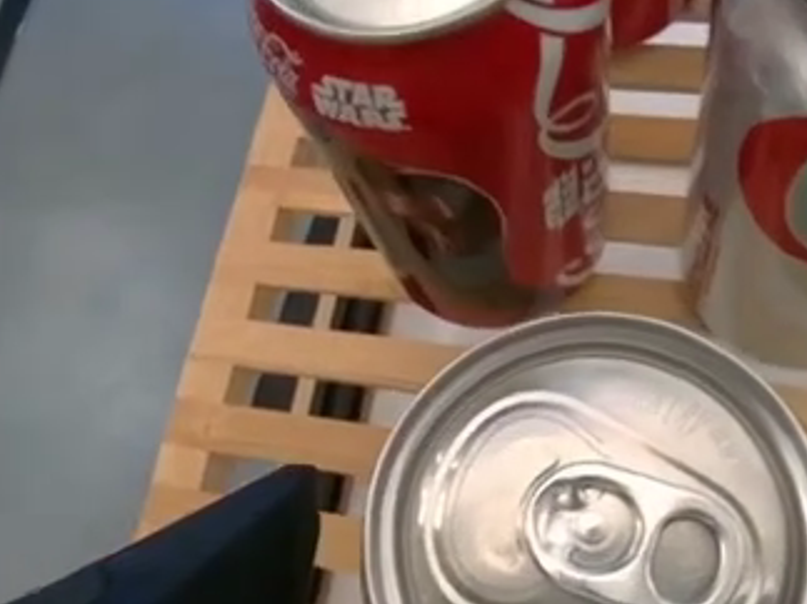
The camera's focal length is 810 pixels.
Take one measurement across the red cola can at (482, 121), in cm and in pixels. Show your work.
Actual size ≈ 6.0 cm
Endpoints: (301, 121), (605, 121)
Size in pixels = 605 − 301 = 304 px
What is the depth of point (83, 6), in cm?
168.5
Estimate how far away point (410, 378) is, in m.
0.24
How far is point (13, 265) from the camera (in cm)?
149.8
